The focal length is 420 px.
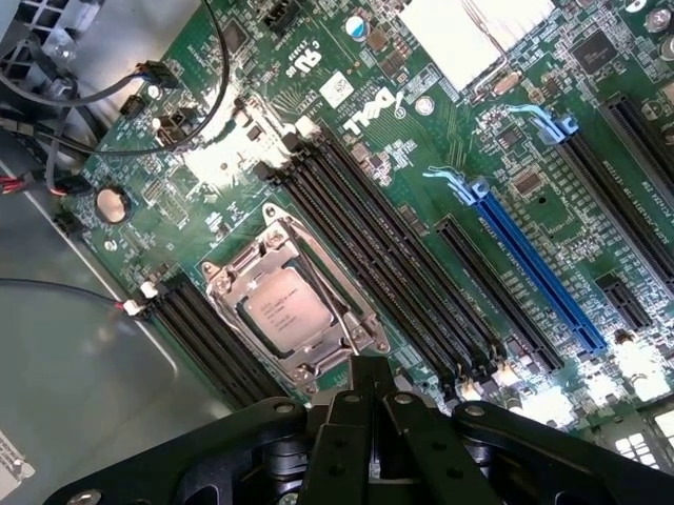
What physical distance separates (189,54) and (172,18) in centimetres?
3.2

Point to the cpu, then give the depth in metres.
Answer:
(284,307), 0.231 metres

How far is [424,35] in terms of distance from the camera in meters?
0.17

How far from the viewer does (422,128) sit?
0.19m

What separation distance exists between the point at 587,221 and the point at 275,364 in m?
0.18

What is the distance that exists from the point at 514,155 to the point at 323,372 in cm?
15.3

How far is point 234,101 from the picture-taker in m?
0.21

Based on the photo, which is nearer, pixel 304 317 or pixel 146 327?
pixel 304 317

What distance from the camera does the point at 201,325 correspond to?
0.845ft

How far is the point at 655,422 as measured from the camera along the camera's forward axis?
0.19m

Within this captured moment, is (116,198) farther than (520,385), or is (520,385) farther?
(116,198)

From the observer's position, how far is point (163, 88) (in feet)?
0.72

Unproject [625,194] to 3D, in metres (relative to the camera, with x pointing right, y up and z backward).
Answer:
(0.118, 0.026, -0.167)

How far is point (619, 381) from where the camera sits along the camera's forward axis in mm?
200

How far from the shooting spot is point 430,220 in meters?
0.20

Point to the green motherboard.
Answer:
(504, 158)

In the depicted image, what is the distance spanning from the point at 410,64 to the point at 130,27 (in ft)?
0.54

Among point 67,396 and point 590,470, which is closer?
point 590,470

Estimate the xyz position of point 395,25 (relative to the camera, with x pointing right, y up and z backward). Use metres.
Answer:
(0.026, 0.101, -0.180)
